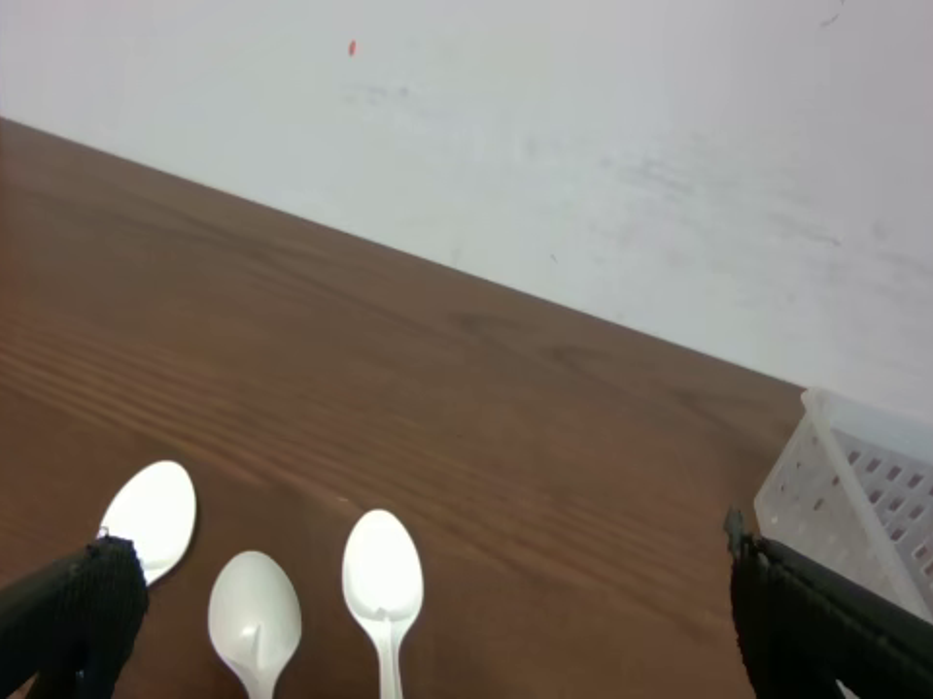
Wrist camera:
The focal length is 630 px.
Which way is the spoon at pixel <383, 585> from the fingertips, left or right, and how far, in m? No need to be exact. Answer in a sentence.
The sideways correction needed to align the end effector with the spoon at pixel <383, 585> is 0.02 meters left.

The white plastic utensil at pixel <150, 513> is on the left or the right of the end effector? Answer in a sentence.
For alignment with the white plastic utensil at pixel <150, 513>, the direction of travel is left.

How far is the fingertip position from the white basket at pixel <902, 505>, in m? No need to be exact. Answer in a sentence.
From the fingertips, the distance to the white basket at pixel <902, 505> comes to 0.42 meters.

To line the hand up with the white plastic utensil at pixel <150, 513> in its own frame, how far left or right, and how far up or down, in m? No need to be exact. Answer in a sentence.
The alignment correction needed for the white plastic utensil at pixel <150, 513> in gripper coordinates is 0.12 meters left and 0.11 meters down.

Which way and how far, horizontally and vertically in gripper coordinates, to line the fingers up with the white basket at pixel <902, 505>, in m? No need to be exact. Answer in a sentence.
The sideways and vertical offset from the gripper's axis to the white basket at pixel <902, 505> is 0.29 meters right and 0.18 meters down.

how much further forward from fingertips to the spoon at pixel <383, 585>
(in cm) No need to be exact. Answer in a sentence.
The gripper's remaining advance to be level with the spoon at pixel <383, 585> is 14 centimeters.

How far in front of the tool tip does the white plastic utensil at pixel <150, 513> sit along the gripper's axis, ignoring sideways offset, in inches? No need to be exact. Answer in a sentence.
The forward distance from the fingertips along the gripper's pointing direction to the white plastic utensil at pixel <150, 513> is 6 inches.

